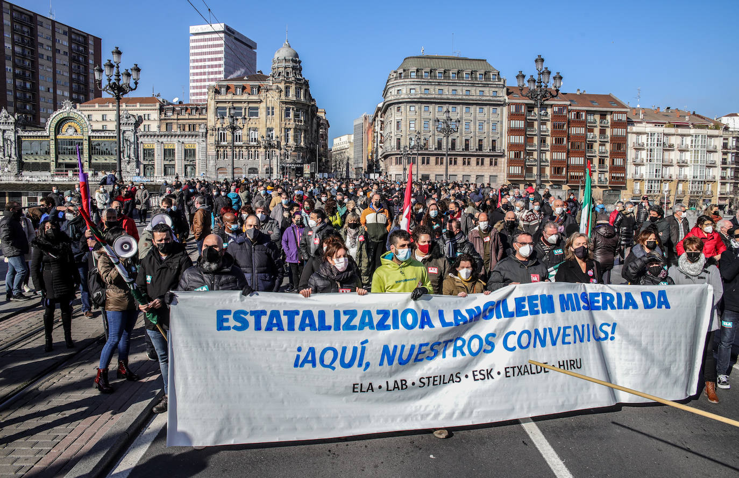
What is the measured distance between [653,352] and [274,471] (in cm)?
391

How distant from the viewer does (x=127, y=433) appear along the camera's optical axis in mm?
4562

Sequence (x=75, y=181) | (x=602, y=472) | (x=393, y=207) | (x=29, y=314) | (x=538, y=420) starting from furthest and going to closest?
1. (x=75, y=181)
2. (x=393, y=207)
3. (x=29, y=314)
4. (x=538, y=420)
5. (x=602, y=472)

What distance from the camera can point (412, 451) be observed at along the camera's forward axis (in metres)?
4.39

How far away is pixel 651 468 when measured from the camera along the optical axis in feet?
13.5

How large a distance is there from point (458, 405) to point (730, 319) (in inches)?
138

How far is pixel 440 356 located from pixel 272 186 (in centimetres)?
1533

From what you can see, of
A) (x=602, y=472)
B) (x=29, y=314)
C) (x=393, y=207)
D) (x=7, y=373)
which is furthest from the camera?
(x=393, y=207)

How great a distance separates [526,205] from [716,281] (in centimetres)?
973

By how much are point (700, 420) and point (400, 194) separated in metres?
14.6

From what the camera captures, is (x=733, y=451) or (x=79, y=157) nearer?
(x=733, y=451)

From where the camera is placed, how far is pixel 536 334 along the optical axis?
4852 millimetres

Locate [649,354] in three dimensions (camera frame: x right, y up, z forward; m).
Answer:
(2.86, -1.18, 5.20)

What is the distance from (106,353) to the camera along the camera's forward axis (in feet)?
17.9

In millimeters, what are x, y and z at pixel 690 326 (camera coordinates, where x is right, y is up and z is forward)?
(3410, -927, 5395)

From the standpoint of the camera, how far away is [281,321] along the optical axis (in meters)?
4.45

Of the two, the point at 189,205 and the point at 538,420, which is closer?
the point at 538,420

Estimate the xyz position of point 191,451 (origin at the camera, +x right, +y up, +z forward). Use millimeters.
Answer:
(-1549, -1849, 4430)

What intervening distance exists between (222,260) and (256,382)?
133 cm

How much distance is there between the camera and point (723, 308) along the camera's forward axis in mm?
5848

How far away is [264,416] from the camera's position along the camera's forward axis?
4.32 m

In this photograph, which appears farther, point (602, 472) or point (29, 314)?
point (29, 314)

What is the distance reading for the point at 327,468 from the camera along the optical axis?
4.14 m
